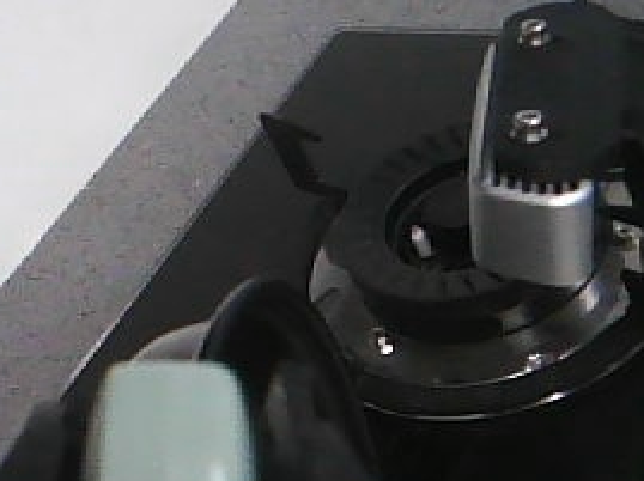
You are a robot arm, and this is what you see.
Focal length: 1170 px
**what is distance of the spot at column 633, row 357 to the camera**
It's about 458 millimetres away.

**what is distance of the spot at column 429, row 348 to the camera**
It's about 488 millimetres away.

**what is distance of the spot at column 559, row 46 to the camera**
It's about 257 millimetres away.

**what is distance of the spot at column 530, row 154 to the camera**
It's about 239 millimetres away.

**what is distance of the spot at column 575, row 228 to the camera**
It's about 239 millimetres away.

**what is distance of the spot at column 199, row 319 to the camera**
It's about 577 millimetres away.

